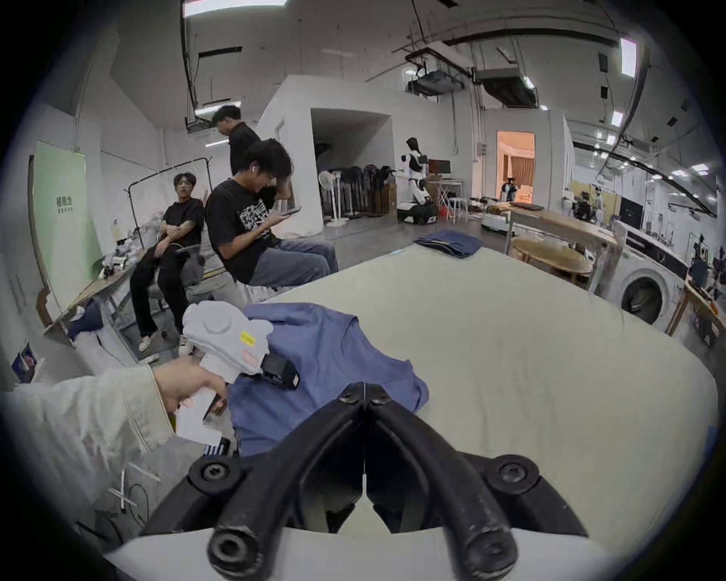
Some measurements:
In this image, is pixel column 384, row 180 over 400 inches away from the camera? No
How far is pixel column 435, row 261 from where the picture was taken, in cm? 82.6 centimetres
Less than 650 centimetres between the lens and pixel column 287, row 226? Yes
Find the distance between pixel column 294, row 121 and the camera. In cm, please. 290.9 centimetres
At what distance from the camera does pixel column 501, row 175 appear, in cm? 478.6 centimetres
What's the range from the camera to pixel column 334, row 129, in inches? 183.3 inches
